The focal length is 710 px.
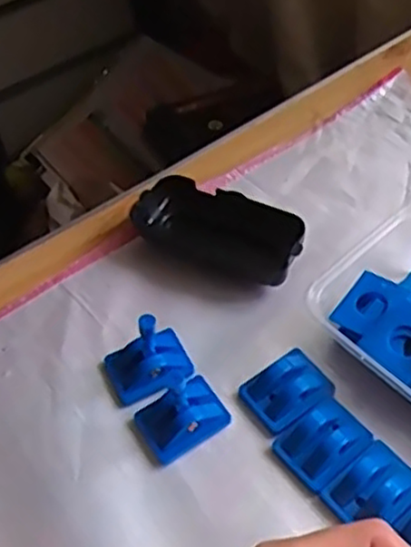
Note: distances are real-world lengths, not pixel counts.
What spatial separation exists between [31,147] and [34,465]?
37.18 inches

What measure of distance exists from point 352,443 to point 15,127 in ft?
3.580

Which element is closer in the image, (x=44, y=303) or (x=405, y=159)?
(x=44, y=303)

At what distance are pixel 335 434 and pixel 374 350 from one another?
0.165ft

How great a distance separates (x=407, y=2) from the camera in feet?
2.908

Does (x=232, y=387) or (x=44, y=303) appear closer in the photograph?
(x=232, y=387)

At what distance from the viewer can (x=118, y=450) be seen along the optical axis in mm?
390

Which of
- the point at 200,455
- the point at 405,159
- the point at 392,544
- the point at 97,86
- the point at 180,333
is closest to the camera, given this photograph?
the point at 392,544

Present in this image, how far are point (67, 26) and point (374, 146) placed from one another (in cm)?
90.2

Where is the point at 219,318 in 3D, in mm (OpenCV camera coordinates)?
(9, 28, 442)

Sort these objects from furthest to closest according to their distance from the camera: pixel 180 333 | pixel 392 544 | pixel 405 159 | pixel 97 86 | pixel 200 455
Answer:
1. pixel 97 86
2. pixel 405 159
3. pixel 180 333
4. pixel 200 455
5. pixel 392 544

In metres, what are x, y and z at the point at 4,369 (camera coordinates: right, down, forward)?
(-0.118, 0.056, 0.423)

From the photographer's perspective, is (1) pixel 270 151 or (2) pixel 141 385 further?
(1) pixel 270 151

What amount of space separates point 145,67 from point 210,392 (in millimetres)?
994

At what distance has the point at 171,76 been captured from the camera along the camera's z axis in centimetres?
133.3

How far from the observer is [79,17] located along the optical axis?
1.265 m

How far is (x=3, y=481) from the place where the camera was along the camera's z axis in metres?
0.379

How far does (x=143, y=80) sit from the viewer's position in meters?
1.273

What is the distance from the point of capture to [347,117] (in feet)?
1.810

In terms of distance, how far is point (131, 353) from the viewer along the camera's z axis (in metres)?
0.413

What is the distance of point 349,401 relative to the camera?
1.312 feet

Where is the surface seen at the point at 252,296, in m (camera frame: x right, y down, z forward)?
(0.030, 0.014, 0.450)

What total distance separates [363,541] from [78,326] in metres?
0.218
